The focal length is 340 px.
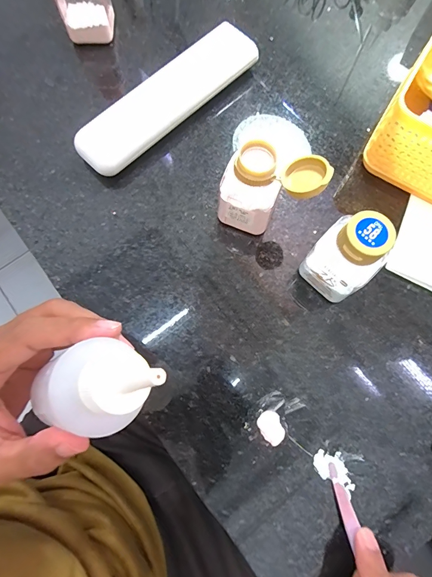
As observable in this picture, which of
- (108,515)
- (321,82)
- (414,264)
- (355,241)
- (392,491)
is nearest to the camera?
(355,241)

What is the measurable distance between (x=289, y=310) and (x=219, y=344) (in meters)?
0.059

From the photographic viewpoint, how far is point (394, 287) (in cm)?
26.2

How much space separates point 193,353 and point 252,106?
228 mm

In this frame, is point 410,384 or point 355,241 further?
point 410,384

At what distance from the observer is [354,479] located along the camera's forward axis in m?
0.225

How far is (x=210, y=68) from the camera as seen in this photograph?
0.962ft

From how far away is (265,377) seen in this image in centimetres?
24.3

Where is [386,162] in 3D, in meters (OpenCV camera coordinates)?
(0.137, -0.101, 0.270)

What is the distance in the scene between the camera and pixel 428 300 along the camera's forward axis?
0.850 ft

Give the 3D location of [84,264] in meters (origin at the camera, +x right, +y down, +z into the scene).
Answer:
(-0.104, -0.019, 0.264)

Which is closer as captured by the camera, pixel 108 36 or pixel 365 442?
pixel 365 442

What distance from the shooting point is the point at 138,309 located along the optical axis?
0.255 meters

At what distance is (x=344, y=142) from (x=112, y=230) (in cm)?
21.7

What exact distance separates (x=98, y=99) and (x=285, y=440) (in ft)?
1.071

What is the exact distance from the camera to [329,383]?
24.2cm

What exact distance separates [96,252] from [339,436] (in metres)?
0.225

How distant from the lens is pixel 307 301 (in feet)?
0.847

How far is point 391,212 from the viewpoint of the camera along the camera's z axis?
0.279 meters

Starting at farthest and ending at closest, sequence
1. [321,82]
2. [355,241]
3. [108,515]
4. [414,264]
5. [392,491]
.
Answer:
1. [108,515]
2. [321,82]
3. [414,264]
4. [392,491]
5. [355,241]

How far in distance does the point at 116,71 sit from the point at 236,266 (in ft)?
0.742

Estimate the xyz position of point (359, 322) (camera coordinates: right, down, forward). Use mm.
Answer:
(109, 26, 254)

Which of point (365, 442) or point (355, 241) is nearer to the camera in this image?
point (355, 241)
